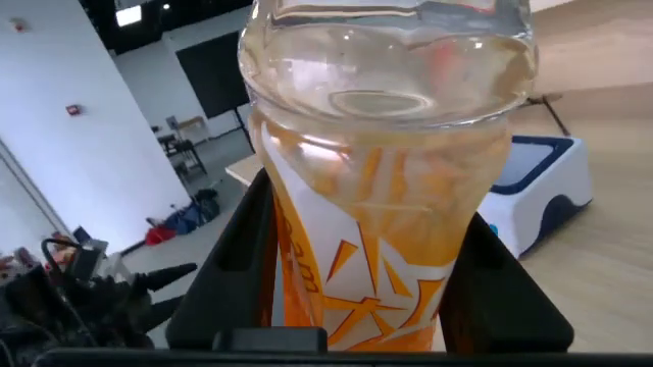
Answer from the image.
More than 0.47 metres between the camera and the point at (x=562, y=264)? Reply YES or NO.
NO
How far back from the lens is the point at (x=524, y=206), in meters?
0.277
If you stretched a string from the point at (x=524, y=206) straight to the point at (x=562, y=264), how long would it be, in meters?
0.056
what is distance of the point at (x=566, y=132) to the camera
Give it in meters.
0.463
